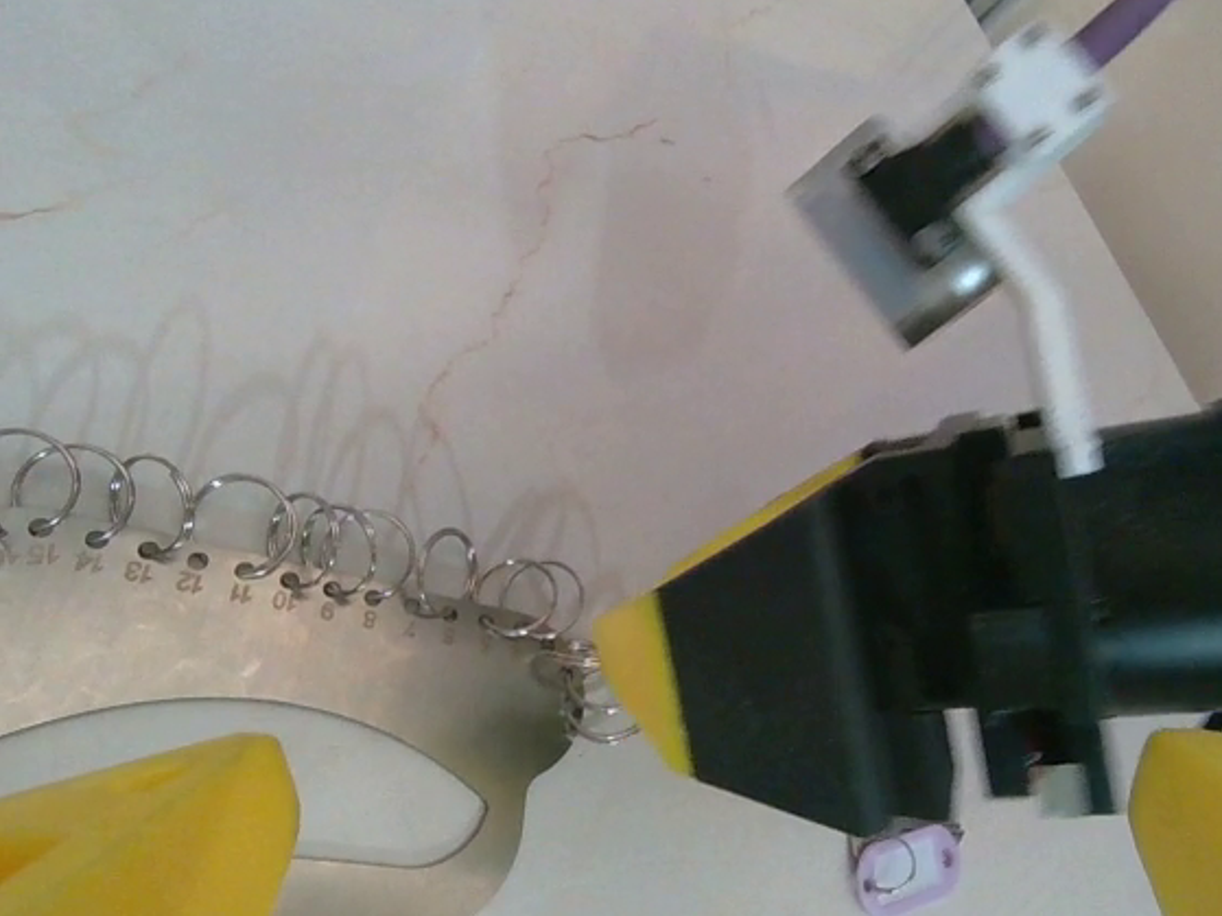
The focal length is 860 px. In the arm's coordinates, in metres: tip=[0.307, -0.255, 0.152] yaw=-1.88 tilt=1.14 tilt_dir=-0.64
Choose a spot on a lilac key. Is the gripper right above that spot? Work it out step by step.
Lilac key: pixel (912, 868)
Going straight down, the gripper lands at: (357, 900)
Gap right in the image ≈ 0.171 m
Gap up in the image ≈ 0.018 m
Image right, in the arm's axes = (cos(yaw), sin(yaw)) = (cos(-1.88), sin(-1.88)) = (-0.304, -0.953)
Image up, in the arm's axes = (-sin(yaw), cos(yaw)) = (0.953, -0.304)
Move = gap right * image right + gap up * image up = 0.171 * (-0.304, -0.953) + 0.018 * (0.953, -0.304) = (-0.035, -0.168) m
Target = tip + move = (0.307, -0.255) + (-0.035, -0.168) = (0.272, -0.423) m
Distance to move = sqrt((-0.035)^2 + (-0.168)^2) = 0.172 m
Lined up (within 0.02 m)? 0.172 >= 0.02, so no
